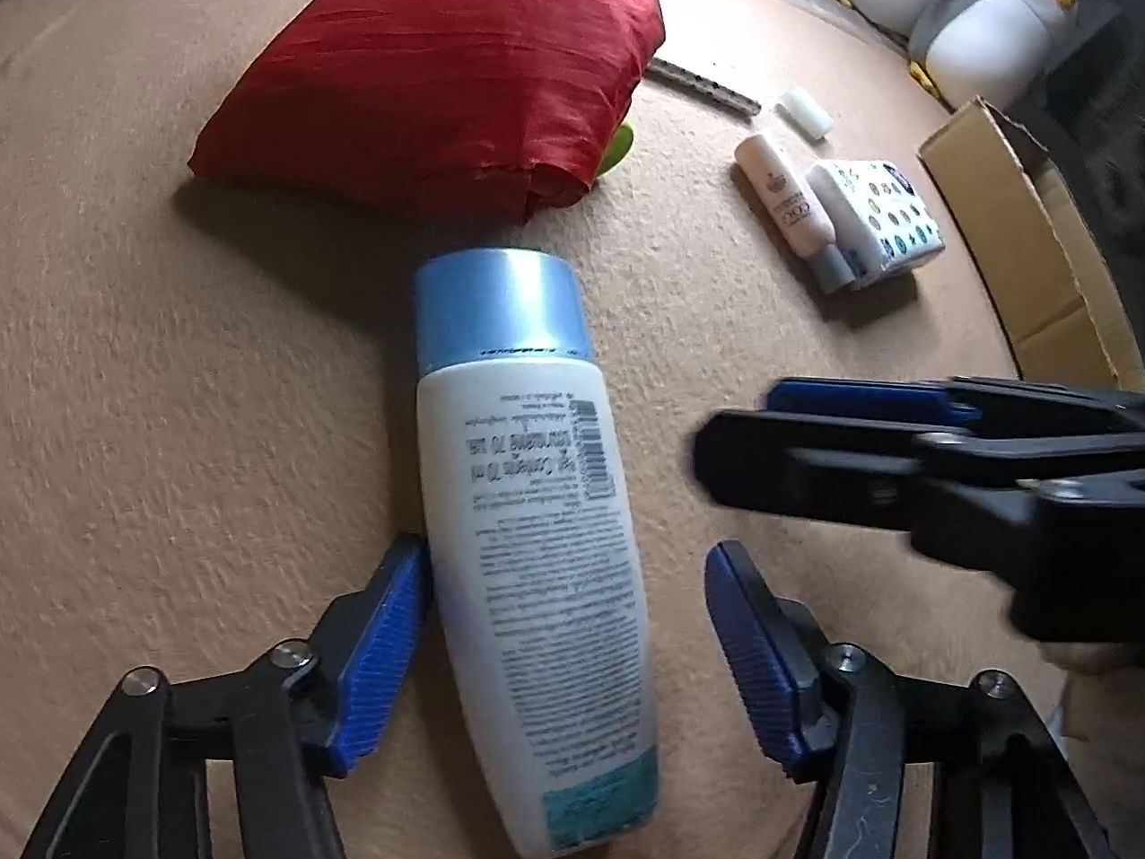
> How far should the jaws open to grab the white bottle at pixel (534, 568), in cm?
roughly 4.3 cm
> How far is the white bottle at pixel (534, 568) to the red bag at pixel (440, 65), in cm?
roughly 12.0 cm
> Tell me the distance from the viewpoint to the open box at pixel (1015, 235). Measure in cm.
roughly 24.3 cm
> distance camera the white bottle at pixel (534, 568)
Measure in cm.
roughly 10.3 cm
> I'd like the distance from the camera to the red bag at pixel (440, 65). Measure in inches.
roughly 4.6 in
